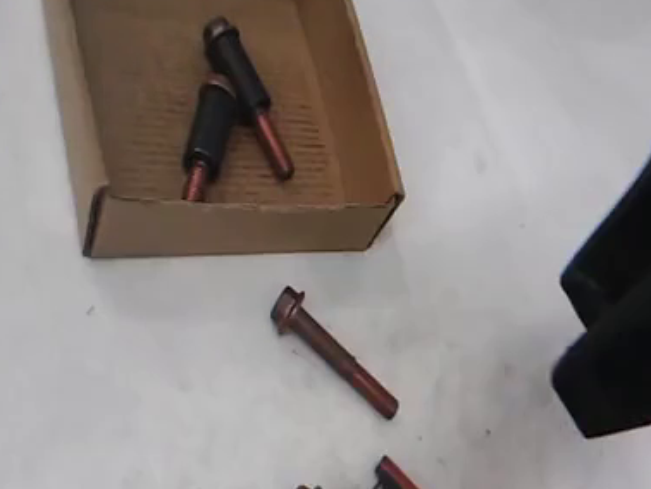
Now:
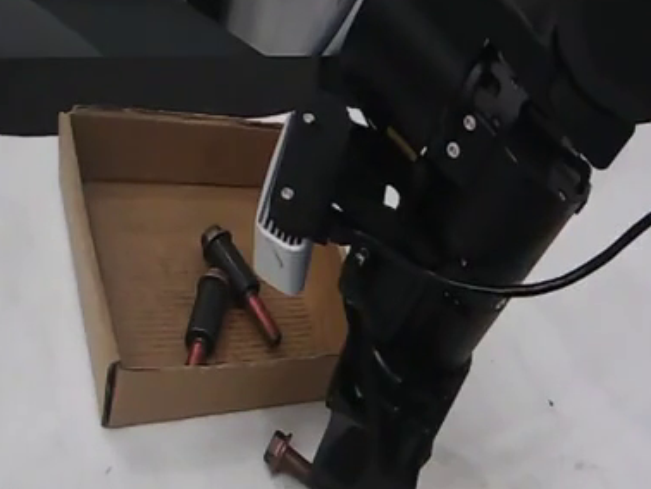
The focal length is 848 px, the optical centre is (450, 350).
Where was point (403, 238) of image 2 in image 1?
moved
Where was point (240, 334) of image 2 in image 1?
[246, 159]
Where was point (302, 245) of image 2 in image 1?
moved
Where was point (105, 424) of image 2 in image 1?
[87, 254]
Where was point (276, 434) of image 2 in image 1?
[286, 291]
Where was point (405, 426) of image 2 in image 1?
moved
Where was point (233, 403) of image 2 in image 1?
[239, 246]
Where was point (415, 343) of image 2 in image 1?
moved
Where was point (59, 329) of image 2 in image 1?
[29, 126]
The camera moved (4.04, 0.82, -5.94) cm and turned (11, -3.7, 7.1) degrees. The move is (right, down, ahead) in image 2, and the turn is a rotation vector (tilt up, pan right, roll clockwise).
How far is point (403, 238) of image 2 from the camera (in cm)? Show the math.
In image 1: it moved, so can't triangulate
Estimated depth ≈ 31.4 cm
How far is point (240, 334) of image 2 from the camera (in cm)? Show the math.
In image 1: (246, 159)
Lens distortion: small
Corrected for the turn = (246, 159) rotated by (-11, 3.7, -7.1) degrees = (296, 348)
Shift in x = 296 - 240 = 56 px
Pixels from centre = 296 - 450 = -154 px
Depth = (focal length × move right - pixels from centre × move ahead) / shift = (848 × 4.04 - (-154) × (-5.94)) / 56 = (3425.92 - 914.76) / 56 = 2511.16 / 56 = 44.8 cm
